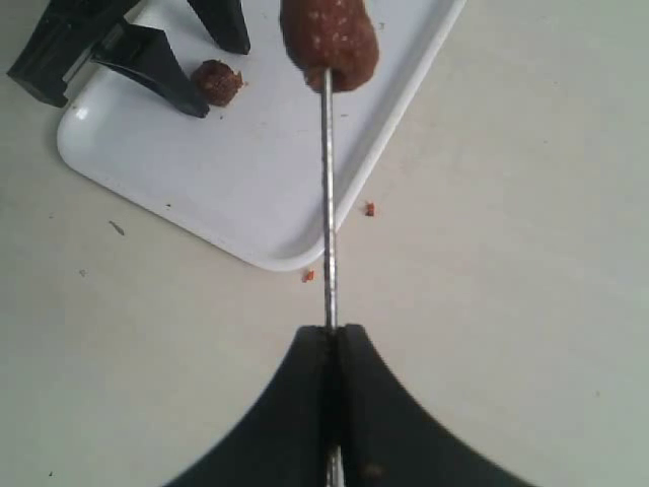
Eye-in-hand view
**Give the depth of the surface at [607, 447] relative to the camera.
(1) 22.9 centimeters
(2) 15.4 centimeters
(3) 34.1 centimeters**
1

**Give the depth of the surface at [557, 171] relative to the camera.
(1) 27.4 centimeters
(2) 219.8 centimeters
(3) 54.8 centimeters
(4) 109.8 centimeters**
1

**Give the depth of the surface at [364, 402] relative to the camera.
(1) 12.8 centimeters
(2) 8.2 centimeters**
2

**Give the depth of the surface at [639, 418] relative to the camera.
(1) 13.8 centimeters
(2) 23.1 centimeters**
2

**Give the depth of the surface at [461, 378] relative to the camera.
(1) 24.7 centimeters
(2) 40.3 centimeters**
1

